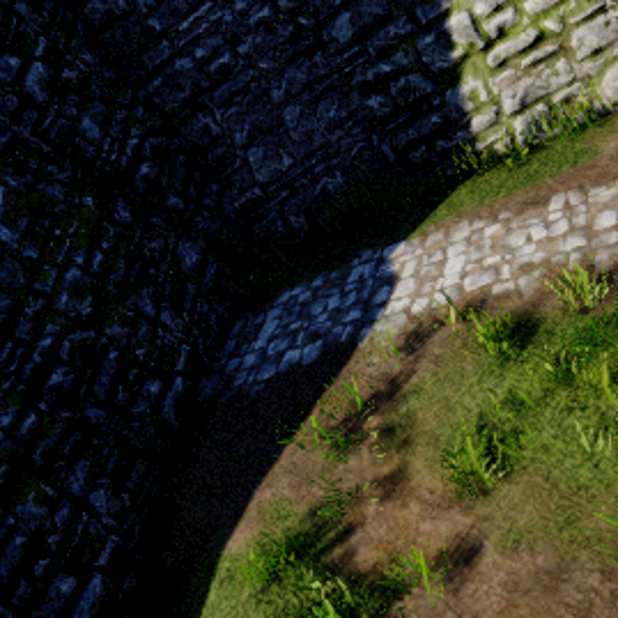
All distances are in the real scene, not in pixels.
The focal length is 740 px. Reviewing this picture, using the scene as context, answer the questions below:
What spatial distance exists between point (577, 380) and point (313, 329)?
13.3 ft

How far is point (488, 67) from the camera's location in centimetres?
965

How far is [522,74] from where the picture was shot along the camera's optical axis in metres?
9.58

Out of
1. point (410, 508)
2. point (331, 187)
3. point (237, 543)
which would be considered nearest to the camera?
point (410, 508)

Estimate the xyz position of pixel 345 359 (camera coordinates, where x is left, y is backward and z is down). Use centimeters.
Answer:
(-46, -832, 58)

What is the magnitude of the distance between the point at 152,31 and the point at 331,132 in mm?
2861

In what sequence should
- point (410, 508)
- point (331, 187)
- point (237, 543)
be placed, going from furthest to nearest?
point (331, 187)
point (237, 543)
point (410, 508)

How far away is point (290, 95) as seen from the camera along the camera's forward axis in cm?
1075

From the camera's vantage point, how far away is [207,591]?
23.0 feet

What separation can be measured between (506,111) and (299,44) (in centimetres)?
303

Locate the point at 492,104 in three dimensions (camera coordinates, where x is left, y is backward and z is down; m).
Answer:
(-2.53, -9.81, -2.77)

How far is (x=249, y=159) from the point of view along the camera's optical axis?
436 inches

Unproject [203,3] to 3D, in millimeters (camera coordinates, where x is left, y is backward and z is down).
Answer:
(1416, -10558, -4266)

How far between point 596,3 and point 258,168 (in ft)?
16.9

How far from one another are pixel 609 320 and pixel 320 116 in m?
5.78

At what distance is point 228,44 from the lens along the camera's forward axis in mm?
10672

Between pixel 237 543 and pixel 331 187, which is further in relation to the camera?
pixel 331 187

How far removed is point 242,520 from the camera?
7.26 m

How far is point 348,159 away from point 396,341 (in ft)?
13.0

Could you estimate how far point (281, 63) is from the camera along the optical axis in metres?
10.6

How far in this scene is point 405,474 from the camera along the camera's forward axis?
675 centimetres
